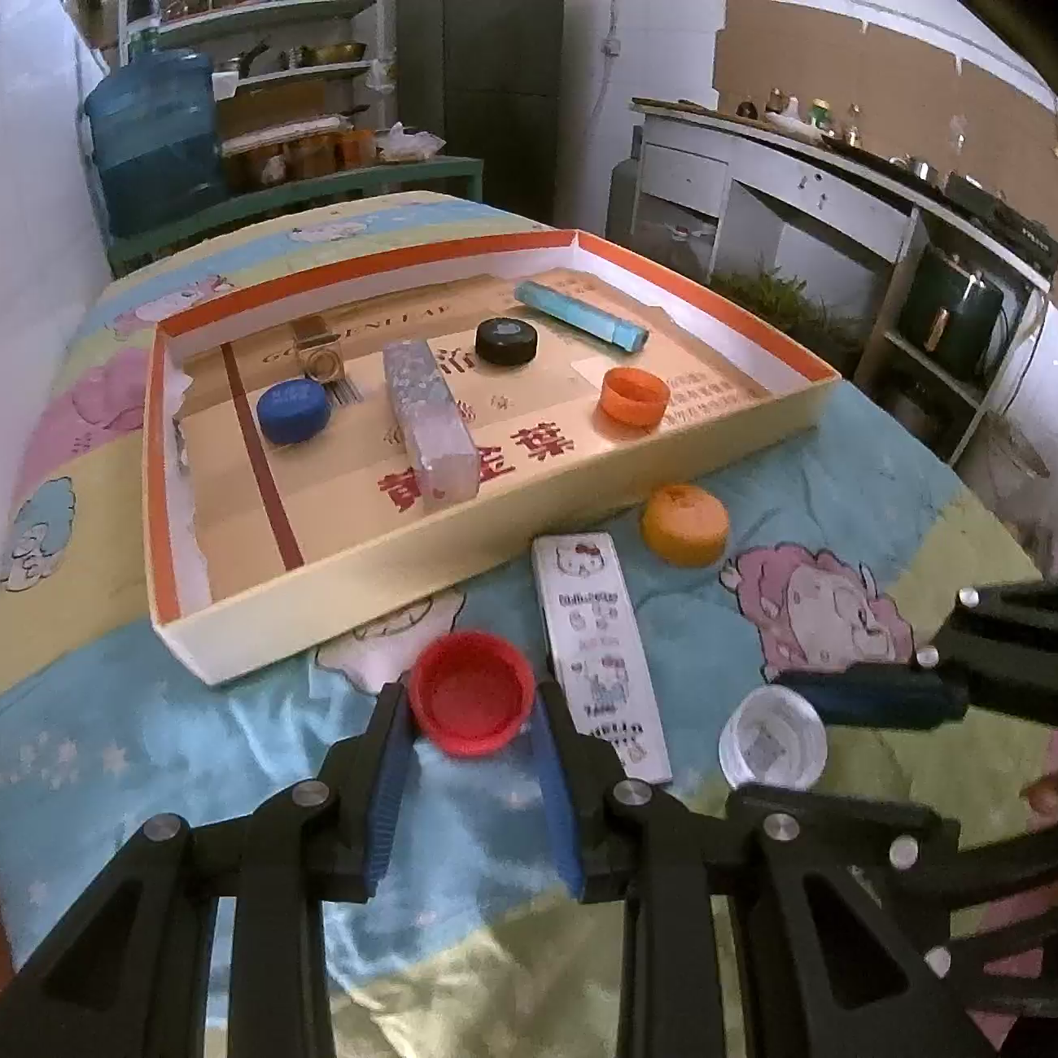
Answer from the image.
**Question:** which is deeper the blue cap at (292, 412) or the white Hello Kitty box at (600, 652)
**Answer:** the blue cap

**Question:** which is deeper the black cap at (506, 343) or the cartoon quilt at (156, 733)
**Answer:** the black cap

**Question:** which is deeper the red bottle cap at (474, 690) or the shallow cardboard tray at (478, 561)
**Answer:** the shallow cardboard tray

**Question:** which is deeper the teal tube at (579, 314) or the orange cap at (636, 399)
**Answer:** the teal tube

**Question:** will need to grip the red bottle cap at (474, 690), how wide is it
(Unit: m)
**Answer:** Just about 0.030 metres.

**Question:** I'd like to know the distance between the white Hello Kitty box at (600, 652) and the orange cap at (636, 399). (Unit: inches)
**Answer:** About 5.1 inches, straight-line.

